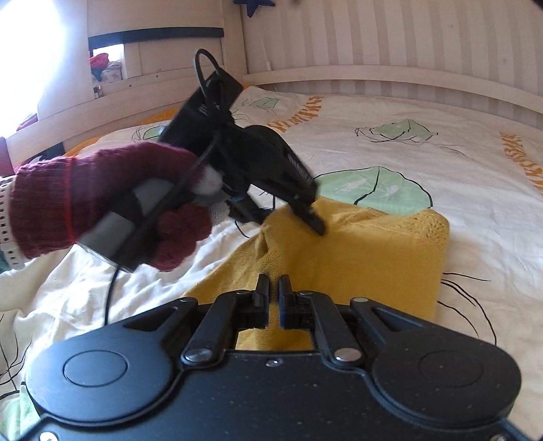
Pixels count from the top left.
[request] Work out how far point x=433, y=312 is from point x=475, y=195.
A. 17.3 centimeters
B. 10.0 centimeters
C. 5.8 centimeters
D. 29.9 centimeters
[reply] D
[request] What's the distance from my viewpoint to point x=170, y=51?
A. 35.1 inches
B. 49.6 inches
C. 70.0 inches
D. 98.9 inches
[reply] A
